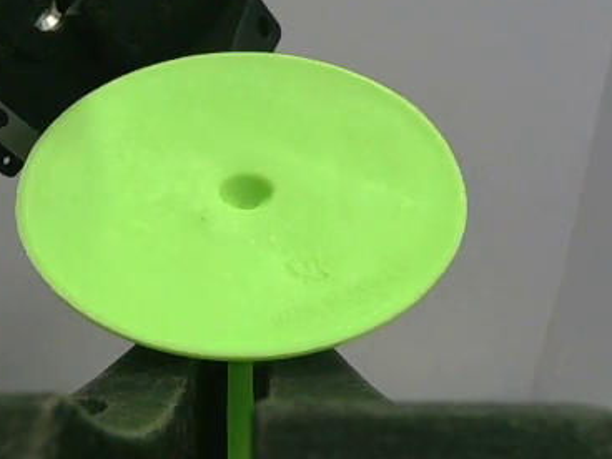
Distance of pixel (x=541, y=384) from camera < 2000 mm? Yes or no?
Yes.

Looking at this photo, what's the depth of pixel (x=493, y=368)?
Approximately 940 mm.

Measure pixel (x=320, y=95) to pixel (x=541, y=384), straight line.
Approximately 932 mm.

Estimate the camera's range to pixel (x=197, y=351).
Approximately 88 mm.

